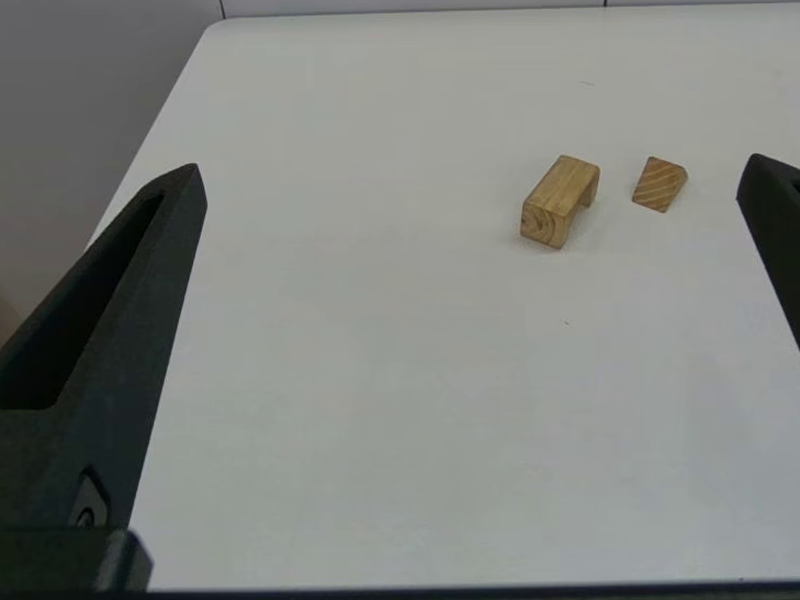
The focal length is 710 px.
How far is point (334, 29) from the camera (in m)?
0.705
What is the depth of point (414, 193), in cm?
50.7
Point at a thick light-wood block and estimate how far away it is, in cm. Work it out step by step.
Pixel: (567, 184)
Edge pixels: (532, 239), (585, 162)
Apparent span = sqrt((585 - 532)^2 + (239 - 162)^2) = 93 px
Actual span: about 6.5 cm
Distance = focal length * actual span / apparent span = 710 * 6.5 / 93 = 49.6 cm
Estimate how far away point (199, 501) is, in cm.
33.4
